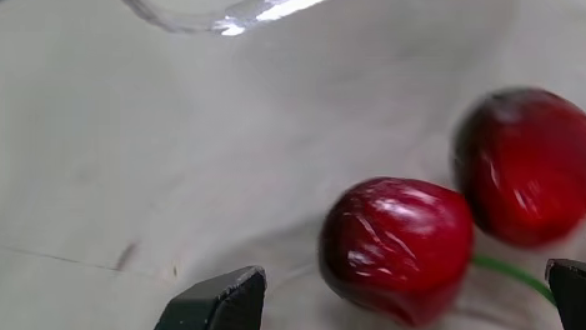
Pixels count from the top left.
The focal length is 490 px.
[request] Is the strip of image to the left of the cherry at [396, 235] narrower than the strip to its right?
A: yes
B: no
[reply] B
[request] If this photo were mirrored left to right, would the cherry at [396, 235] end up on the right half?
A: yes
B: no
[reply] B
